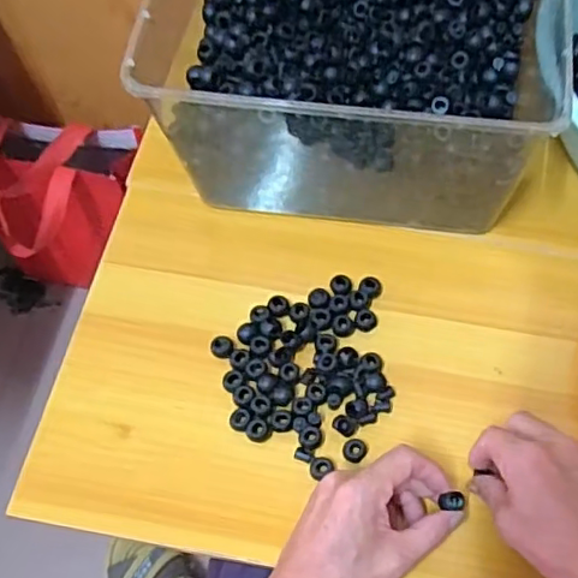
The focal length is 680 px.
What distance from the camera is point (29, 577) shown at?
0.910 metres

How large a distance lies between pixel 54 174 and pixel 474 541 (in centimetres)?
66.2

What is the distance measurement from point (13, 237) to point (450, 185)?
23.57 inches

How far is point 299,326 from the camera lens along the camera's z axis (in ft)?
1.751

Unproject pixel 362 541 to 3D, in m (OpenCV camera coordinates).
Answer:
(0.045, 0.155, 0.392)

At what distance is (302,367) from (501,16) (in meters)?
0.333

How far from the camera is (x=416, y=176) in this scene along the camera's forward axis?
0.530 metres

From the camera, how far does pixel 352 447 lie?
1.582ft

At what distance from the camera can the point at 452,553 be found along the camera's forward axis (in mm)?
457

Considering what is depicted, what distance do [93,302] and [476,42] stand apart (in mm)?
374

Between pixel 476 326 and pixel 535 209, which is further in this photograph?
pixel 535 209

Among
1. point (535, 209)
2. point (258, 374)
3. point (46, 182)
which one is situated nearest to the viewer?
point (258, 374)

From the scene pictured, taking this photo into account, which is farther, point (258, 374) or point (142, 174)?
point (142, 174)

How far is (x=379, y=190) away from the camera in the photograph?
1.857 ft

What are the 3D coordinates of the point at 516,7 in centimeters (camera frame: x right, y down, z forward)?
(18.7, -22.2, 58.4)

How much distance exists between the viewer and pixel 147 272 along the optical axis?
600 millimetres

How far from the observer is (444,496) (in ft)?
1.415

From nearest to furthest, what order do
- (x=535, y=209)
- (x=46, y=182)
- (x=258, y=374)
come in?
(x=258, y=374) → (x=535, y=209) → (x=46, y=182)

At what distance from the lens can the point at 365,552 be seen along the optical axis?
0.392m

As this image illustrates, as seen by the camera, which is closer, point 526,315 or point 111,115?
point 526,315

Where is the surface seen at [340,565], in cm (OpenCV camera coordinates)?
(3.2, 17.0, 39.1)

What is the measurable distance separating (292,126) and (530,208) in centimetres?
21.7

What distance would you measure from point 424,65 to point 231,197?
7.51 inches
